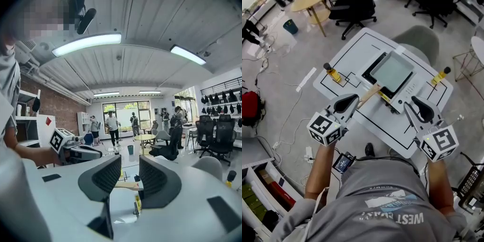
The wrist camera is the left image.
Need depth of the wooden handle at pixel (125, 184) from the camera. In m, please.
0.264 m
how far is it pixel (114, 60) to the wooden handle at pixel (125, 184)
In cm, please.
242.9 cm
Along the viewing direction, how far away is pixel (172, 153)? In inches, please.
43.4 in
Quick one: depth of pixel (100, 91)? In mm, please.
3689 mm
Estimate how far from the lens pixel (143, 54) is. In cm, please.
143.7 cm
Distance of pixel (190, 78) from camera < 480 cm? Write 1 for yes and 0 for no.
1
